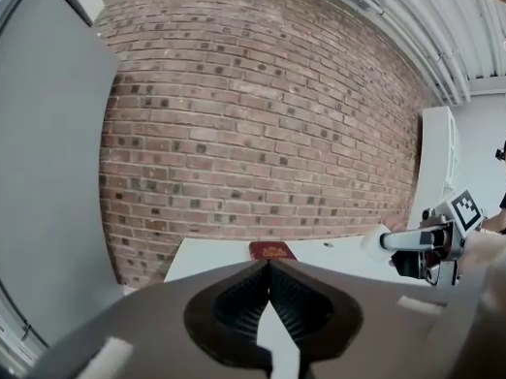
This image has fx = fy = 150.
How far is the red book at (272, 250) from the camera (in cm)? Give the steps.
True size ≈ 16.5 cm
Edge pixels: (249, 250), (290, 250)
Size in pixels = 290 − 249 = 41 px
Depth = focal length × true size ÷ size in pixels = 150 × 16.5 ÷ 41 = 60.4 cm
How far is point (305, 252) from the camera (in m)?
0.666
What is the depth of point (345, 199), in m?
0.828
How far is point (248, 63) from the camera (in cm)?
53.8
